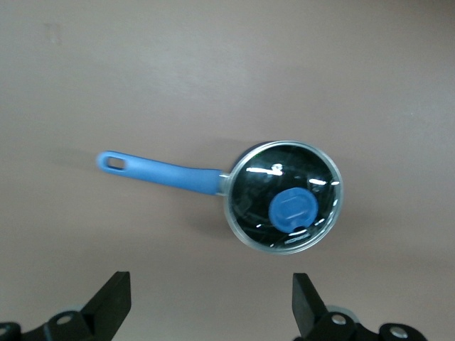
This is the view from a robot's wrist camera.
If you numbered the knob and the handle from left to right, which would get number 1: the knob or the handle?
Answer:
The handle.
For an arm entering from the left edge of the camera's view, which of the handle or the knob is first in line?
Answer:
The handle.
